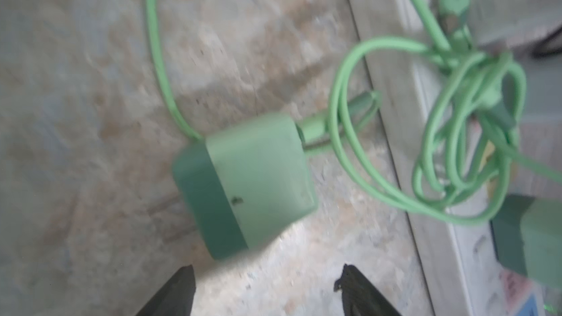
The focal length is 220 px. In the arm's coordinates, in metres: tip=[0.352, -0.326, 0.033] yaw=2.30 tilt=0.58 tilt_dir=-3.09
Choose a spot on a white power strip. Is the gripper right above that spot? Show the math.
White power strip: pixel (485, 302)
Going straight down, the gripper lands at: (257, 253)
Offset right in the picture ≈ 0.140 m
Offset up in the picture ≈ -0.042 m
Picture right, in the arm's axes = (cos(yaw), sin(yaw)) = (cos(2.30), sin(2.30)) = (-0.666, 0.746)
Picture up, in the arm's axes = (-sin(yaw), cos(yaw)) = (-0.746, -0.666)
Move = offset right × picture right + offset up × picture up = 0.140 × (-0.666, 0.746) + (-0.042) × (-0.746, -0.666) = (-0.062, 0.132) m
Target = tip + move = (0.352, -0.326) + (-0.062, 0.132) = (0.290, -0.194) m
Distance to move = √((-0.062)² + 0.132²) = 0.146 m
Lined up (within 0.02 m)? 0.146 ≥ 0.02, so no
